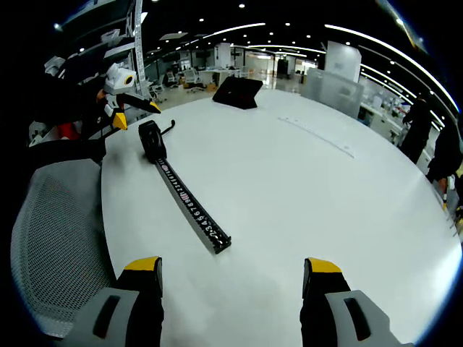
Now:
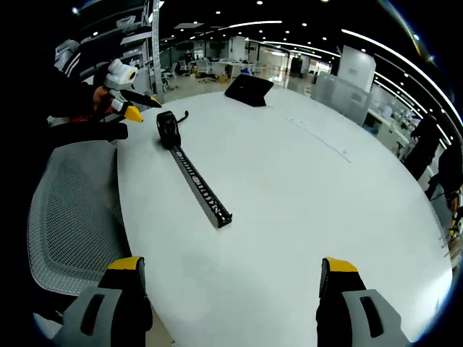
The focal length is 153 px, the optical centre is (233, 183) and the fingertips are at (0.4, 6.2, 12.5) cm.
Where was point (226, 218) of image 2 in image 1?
[224, 242]
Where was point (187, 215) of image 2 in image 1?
[177, 240]
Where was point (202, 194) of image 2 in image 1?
[192, 213]
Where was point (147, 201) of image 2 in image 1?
[134, 224]
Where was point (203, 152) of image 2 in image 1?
[192, 164]
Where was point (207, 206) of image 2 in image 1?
[200, 228]
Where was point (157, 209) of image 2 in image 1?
[143, 234]
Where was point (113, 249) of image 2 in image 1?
[100, 283]
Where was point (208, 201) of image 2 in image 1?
[200, 222]
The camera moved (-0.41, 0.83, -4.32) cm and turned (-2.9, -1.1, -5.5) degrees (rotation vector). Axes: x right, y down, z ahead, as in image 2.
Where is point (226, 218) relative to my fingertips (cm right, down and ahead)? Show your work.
In image 1: (224, 242)
Lens distortion: too large to triangulate
Estimated depth ≈ 22.4 cm
Right of the camera = (x − centre x) × depth ÷ focal length = (226 − 233) × 22.4 ÷ 153 = -1.0 cm
Down from the camera = (y − centre y) × depth ÷ focal length = (218 − 183) × 22.4 ÷ 153 = 5.1 cm
Offset = (right, down, depth) − fingertips = (-1.0, 5.1, 22.4) − (0.4, 6.2, 12.5) = (-1.4, -1.1, 9.9) cm
Between the fingers? no
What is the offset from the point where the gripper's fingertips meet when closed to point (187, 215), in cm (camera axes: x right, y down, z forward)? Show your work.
In image 1: (177, 240)
Lens distortion: too large to triangulate
Estimated depth ≈ 23.6 cm
Right of the camera ≈ -7.4 cm
Down from the camera ≈ 5.0 cm
Offset = (right, down, depth) − fingertips = (-7.4, 5.0, 23.6) − (0.4, 6.2, 12.5) = (-7.8, -1.2, 11.1) cm
Between the fingers? no
